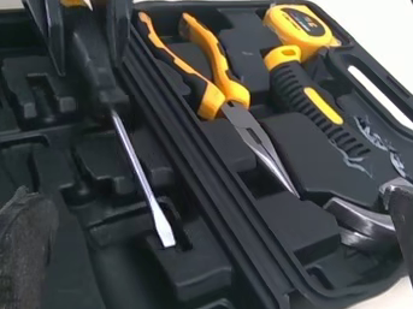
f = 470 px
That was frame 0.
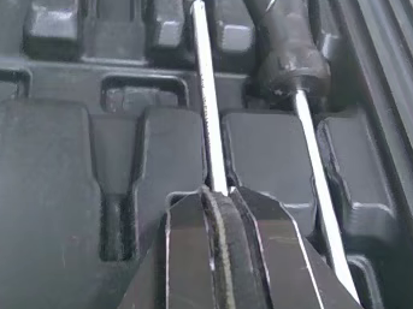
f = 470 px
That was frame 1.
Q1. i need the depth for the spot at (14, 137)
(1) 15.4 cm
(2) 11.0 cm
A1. 2

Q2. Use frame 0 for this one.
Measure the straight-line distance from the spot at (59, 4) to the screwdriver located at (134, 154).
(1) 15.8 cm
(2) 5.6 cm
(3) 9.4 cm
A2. 3

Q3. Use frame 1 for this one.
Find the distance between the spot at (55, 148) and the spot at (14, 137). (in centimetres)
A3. 1.0 cm

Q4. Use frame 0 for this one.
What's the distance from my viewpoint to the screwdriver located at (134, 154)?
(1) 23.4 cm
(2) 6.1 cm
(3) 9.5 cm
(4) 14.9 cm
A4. 1

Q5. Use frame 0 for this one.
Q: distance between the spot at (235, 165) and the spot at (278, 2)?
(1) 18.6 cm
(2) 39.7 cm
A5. 1

